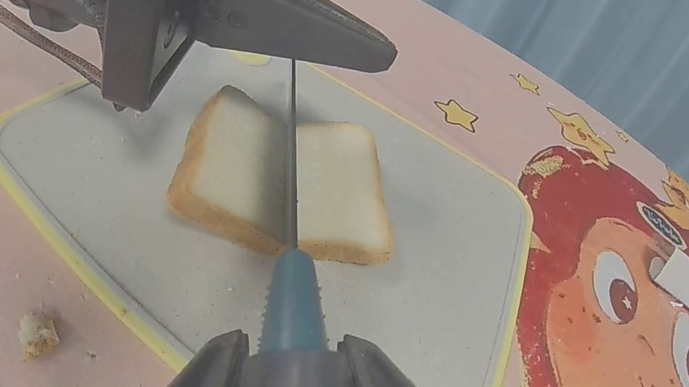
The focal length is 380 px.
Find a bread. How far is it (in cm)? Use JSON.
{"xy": [338, 190], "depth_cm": 16.4}
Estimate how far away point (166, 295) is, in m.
0.13
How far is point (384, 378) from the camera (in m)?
0.07
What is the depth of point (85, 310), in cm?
11.8
